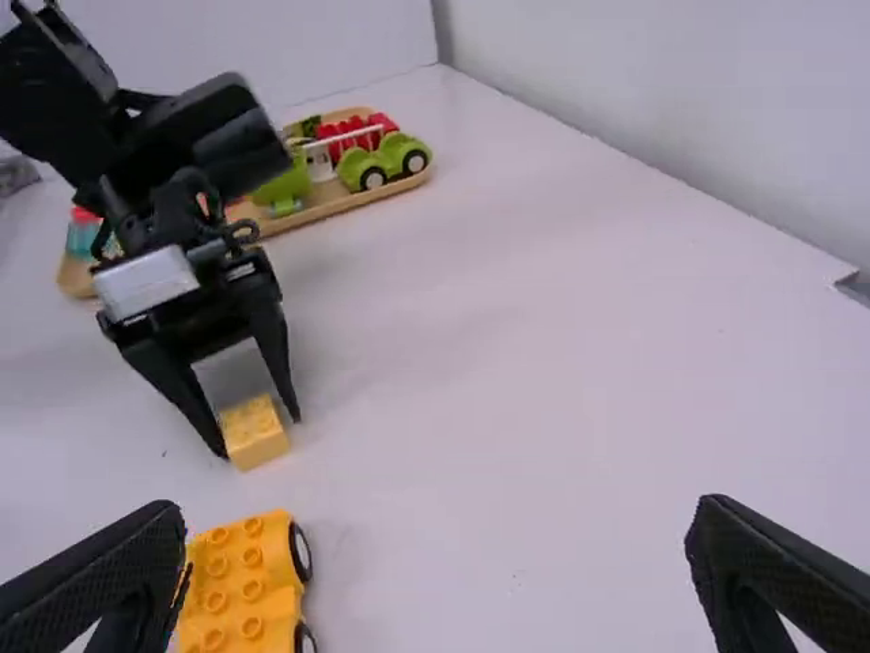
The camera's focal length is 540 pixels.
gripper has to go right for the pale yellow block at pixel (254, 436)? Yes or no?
no

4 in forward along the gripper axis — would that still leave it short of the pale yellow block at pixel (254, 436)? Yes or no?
yes

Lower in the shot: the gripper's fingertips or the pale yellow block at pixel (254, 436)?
the gripper's fingertips

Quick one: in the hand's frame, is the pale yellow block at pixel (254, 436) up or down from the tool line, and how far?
4.5 in down

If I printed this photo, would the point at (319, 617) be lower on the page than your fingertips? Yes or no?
yes

